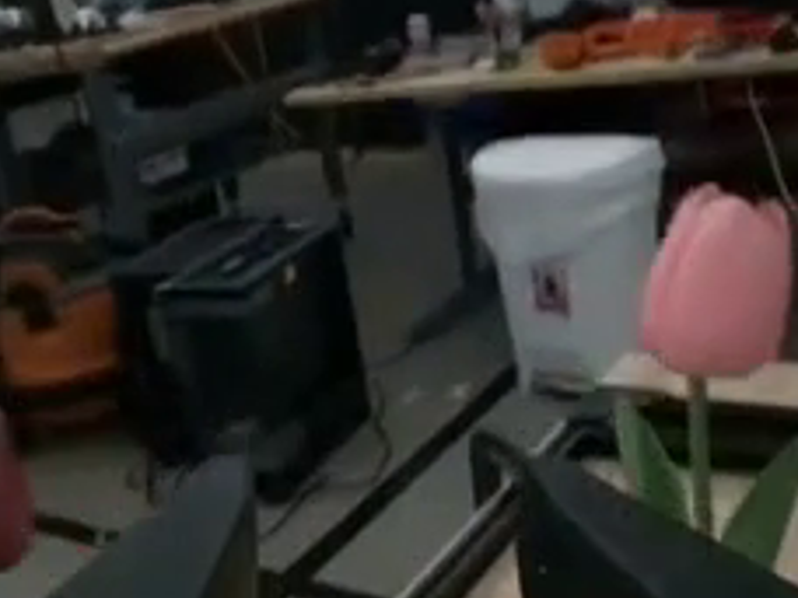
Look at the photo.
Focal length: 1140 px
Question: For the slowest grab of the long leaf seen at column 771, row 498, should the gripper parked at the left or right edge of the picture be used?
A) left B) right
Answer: A

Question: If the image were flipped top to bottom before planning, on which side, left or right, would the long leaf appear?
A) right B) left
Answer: A

